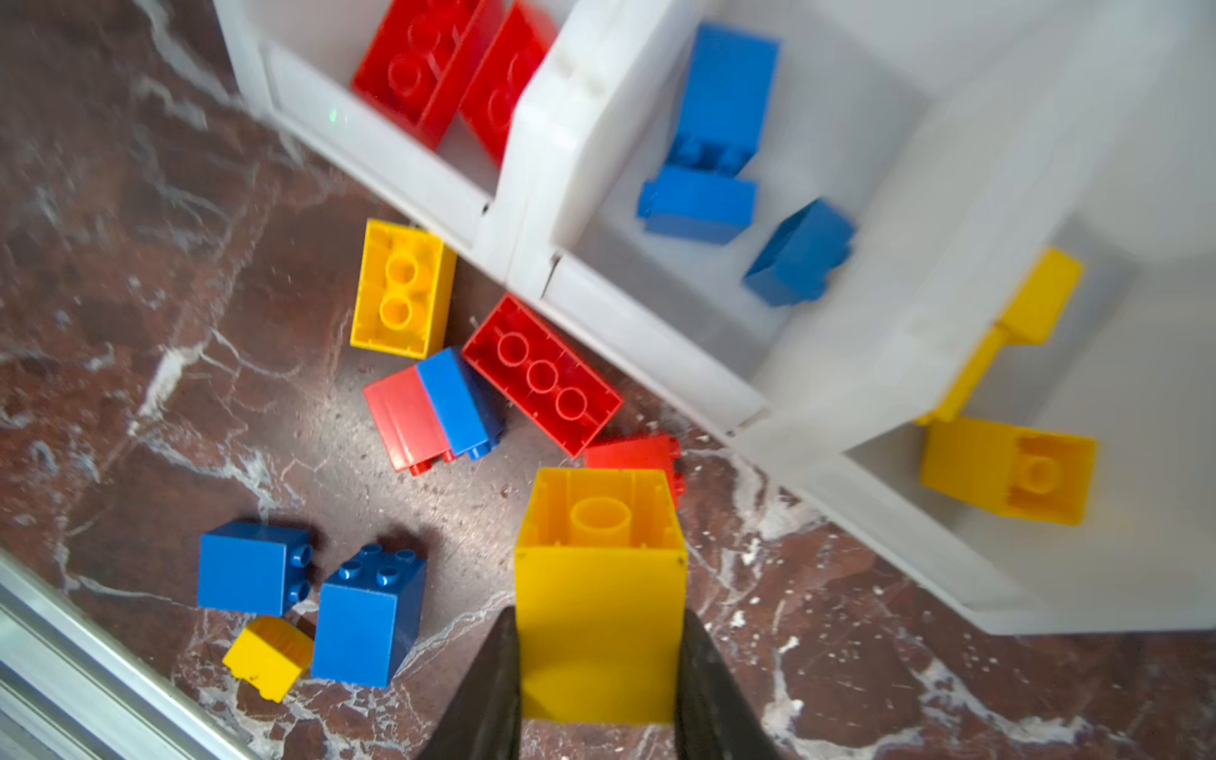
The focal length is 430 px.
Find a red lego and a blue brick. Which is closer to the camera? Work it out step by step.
Red lego: pixel (517, 352), depth ≈ 18.1 cm
Blue brick: pixel (732, 67), depth ≈ 15.8 cm
Compare the depths: 15.8 < 18.1
Answer: blue brick
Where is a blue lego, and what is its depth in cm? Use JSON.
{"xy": [369, 619], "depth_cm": 17.6}
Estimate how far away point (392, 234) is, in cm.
17.6
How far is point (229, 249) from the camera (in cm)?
19.8
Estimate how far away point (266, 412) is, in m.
0.203
